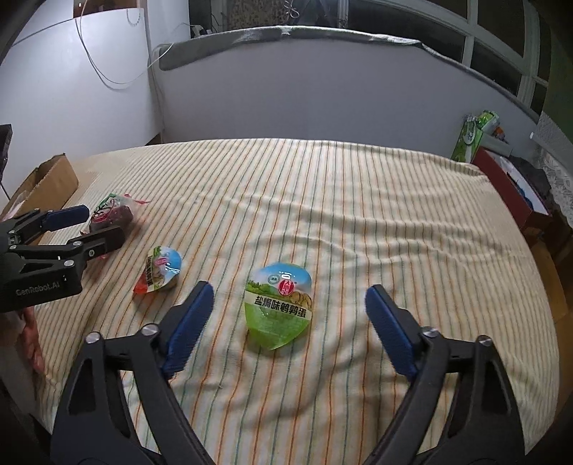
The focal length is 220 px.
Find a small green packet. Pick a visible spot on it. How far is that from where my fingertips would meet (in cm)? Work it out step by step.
Where the fingertips would meet: pixel (289, 286), depth ≈ 12.9 cm
Small green packet: pixel (277, 302), depth ≈ 11.4 cm
Forward = object depth - fingertip depth = 11.4 - 12.9 = -1.5 cm
Right of the fingertips ≈ -0.6 cm
Down from the fingertips ≈ 0.5 cm
Total distance = sqrt(forward^2 + right^2 + down^2) = sqrt((-1.5)^2 + (-0.6)^2 + 0.5^2) = 1.7 cm
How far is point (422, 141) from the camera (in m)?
0.627
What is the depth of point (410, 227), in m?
0.168
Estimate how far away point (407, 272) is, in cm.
14.1
